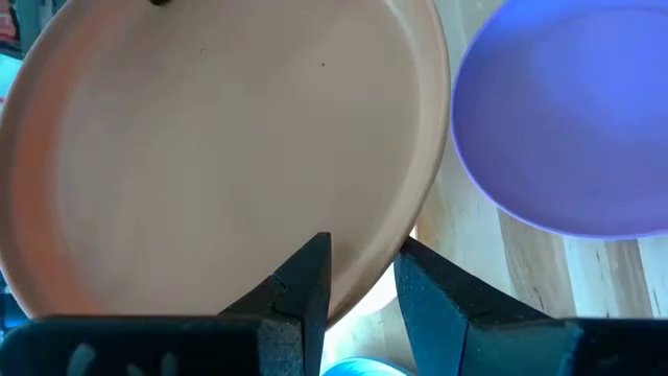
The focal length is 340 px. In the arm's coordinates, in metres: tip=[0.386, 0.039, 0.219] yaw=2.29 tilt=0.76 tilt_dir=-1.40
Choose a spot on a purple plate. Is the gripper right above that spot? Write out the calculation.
Purple plate: pixel (559, 99)
Spot straight below the gripper: (367, 249)
Error right in the picture ≈ 0.031 m
Error up in the picture ≈ 0.092 m
Picture right, in the arm's axes = (cos(yaw), sin(yaw)) = (cos(2.29), sin(2.29)) = (-0.659, 0.752)
Picture up, in the arm's axes = (-sin(yaw), cos(yaw)) = (-0.752, -0.659)
Move = error right × picture right + error up × picture up = 0.031 × (-0.659, 0.752) + 0.092 × (-0.752, -0.659) = (-0.090, -0.037) m
Goal = tip + move = (0.386, 0.039) + (-0.090, -0.037) = (0.296, 0.002) m
Distance to move = √((-0.090)² + (-0.037)²) = 0.097 m
Lined up (within 0.02 m)? 0.097 ≥ 0.02, so no
